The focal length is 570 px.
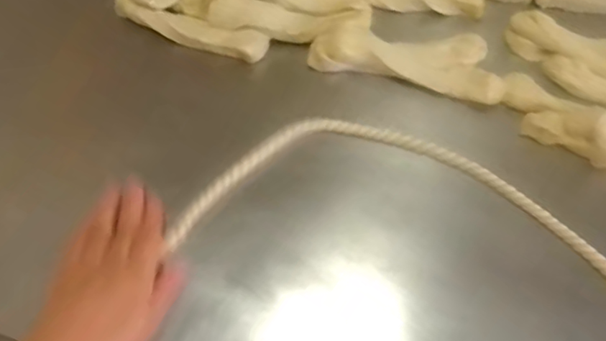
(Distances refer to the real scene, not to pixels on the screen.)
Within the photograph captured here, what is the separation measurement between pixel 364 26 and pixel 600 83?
235 millimetres

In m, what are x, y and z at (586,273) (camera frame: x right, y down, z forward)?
(0.234, 0.085, 0.449)

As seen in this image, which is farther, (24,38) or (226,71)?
(24,38)

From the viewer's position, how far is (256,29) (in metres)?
0.576

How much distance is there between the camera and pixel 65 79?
1.108 m

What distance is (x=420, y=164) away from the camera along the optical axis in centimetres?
50.7

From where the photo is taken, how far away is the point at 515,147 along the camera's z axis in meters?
0.527

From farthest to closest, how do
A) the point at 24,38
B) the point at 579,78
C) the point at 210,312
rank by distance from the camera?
the point at 24,38 > the point at 579,78 > the point at 210,312

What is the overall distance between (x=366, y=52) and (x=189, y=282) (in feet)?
0.866

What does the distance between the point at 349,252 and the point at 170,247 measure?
0.147 metres

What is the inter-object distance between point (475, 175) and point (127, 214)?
0.300 metres

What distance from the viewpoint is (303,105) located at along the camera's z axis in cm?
57.5

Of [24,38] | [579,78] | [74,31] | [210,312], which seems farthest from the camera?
[74,31]

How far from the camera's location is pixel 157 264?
0.468 meters

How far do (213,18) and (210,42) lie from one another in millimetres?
23

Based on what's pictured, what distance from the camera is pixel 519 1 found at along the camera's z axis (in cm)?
61.4

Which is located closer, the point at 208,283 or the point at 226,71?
the point at 208,283

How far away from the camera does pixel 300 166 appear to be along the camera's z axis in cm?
51.5

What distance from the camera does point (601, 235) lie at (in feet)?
1.566

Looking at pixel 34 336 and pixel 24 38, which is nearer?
pixel 34 336

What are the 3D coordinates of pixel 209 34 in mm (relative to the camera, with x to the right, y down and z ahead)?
(-89, -131, 583)

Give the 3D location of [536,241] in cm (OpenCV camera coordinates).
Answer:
(19.8, 6.0, 46.6)

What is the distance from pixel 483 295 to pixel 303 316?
5.80 inches
